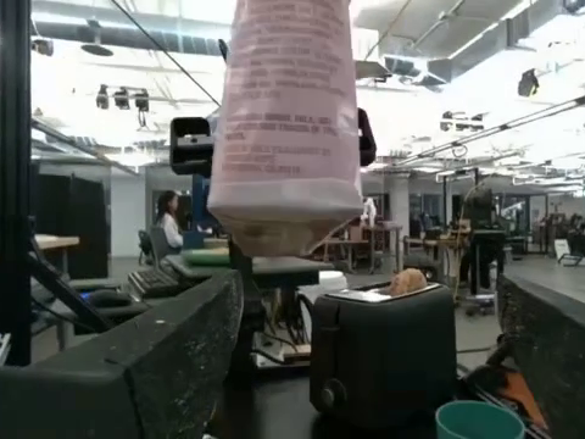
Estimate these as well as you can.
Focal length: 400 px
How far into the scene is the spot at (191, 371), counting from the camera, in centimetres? Roughly 8.1 centimetres.
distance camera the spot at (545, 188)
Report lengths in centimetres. It's 573.3 centimetres away.
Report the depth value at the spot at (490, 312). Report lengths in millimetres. Somewhere near 4284 millimetres.
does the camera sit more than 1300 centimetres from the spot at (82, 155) no
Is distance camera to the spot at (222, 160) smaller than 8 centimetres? no
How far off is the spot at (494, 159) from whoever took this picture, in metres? The camera is 5.648 metres from the spot at (494, 159).
